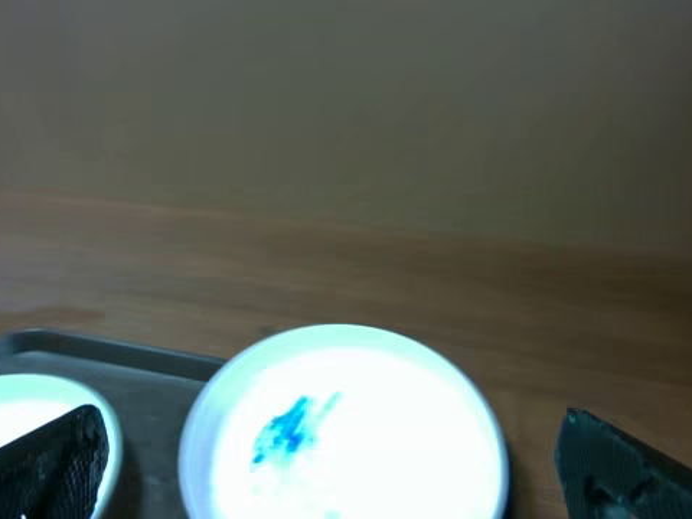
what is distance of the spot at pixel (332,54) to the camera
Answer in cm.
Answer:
53.5
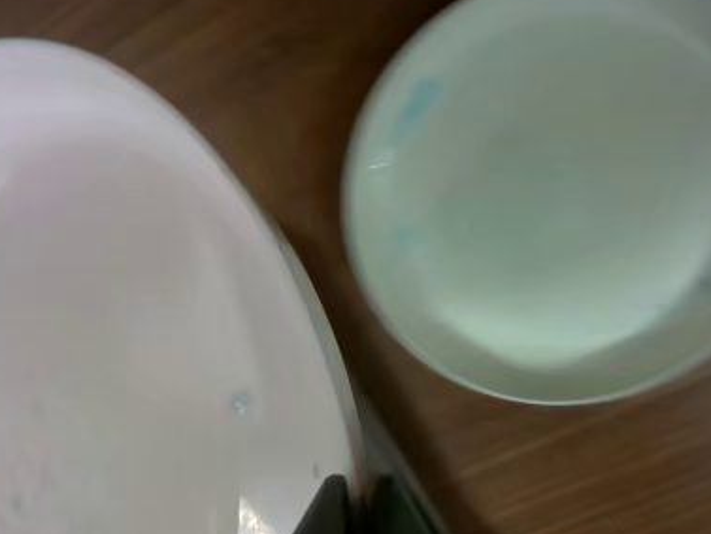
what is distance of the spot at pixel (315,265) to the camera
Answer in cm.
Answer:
29.6
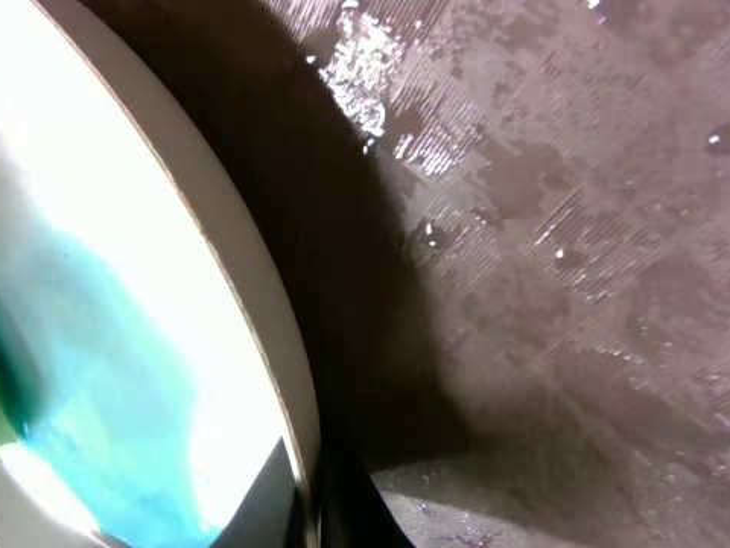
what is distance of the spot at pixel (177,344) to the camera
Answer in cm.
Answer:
10.0
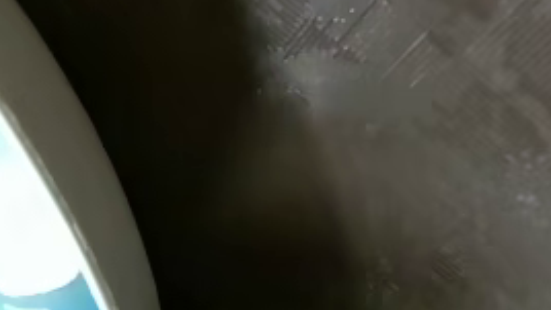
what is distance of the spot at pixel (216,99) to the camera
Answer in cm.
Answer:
7.4
